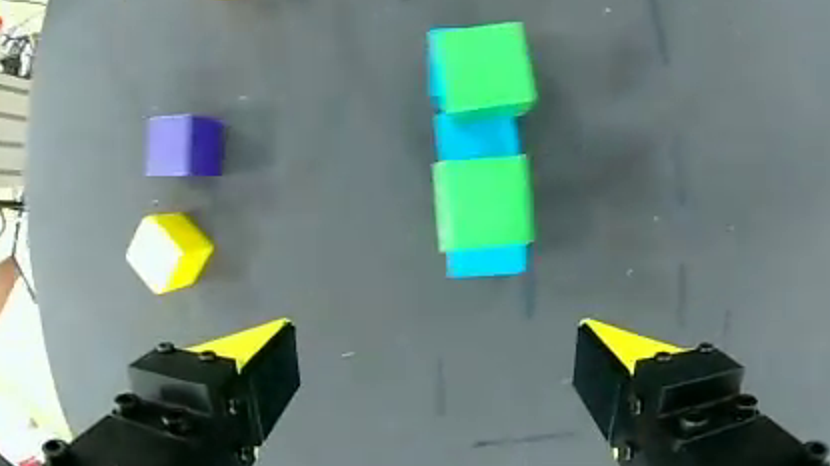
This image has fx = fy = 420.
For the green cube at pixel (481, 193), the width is 3.1 centimetres.
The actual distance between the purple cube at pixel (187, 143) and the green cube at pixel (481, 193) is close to 14.2 centimetres.
